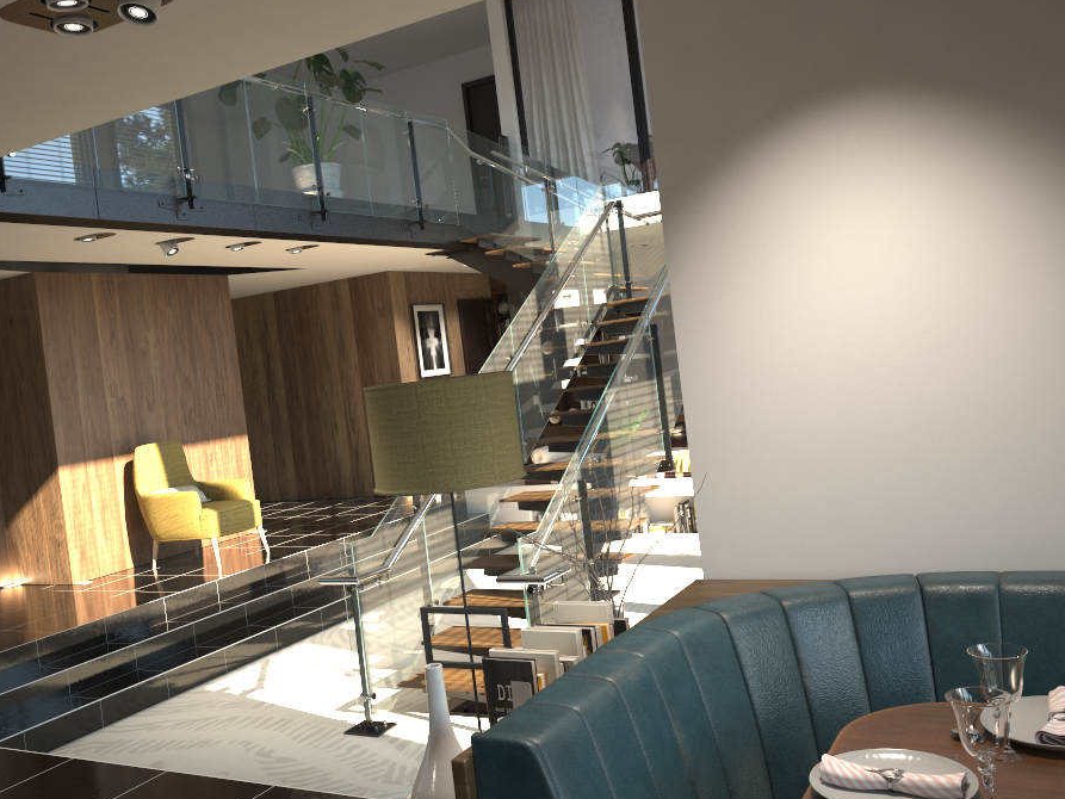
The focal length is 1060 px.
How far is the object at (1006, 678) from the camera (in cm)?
190.0
